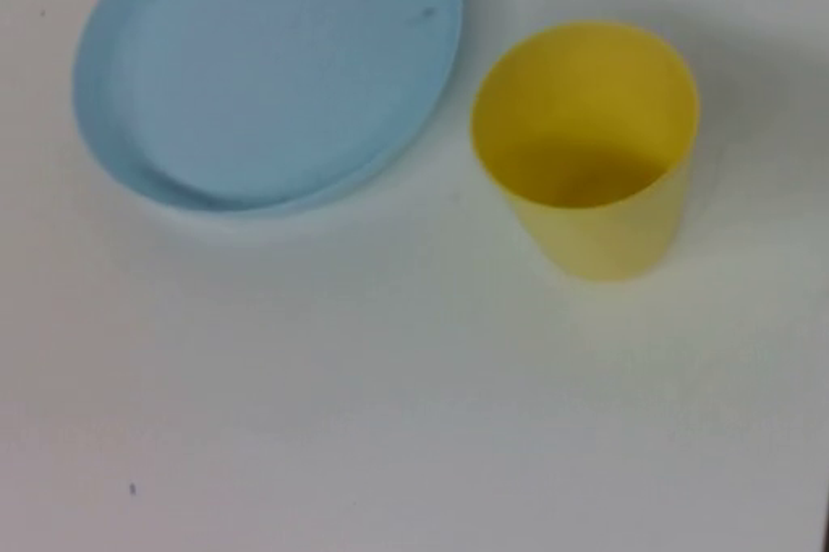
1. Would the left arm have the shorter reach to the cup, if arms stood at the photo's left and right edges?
No.
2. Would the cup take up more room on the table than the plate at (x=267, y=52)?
No.
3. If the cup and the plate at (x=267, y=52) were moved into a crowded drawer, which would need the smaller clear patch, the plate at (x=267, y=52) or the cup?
The cup.
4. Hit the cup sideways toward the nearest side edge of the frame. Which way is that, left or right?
Right.
